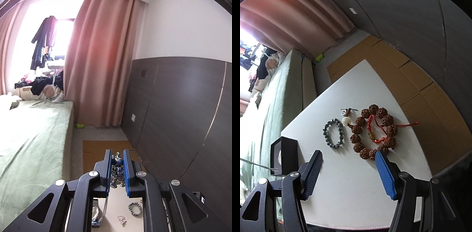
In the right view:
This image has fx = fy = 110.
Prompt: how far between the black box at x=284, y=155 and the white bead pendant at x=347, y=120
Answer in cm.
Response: 21.2 cm

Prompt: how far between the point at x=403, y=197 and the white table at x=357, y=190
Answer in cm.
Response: 15.3 cm

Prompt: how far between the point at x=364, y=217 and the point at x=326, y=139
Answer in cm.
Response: 19.4 cm

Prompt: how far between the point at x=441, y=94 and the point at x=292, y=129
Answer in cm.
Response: 76.1 cm

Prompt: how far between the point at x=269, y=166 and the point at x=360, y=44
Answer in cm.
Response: 132.7 cm

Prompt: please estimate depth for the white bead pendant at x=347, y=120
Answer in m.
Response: 0.218 m

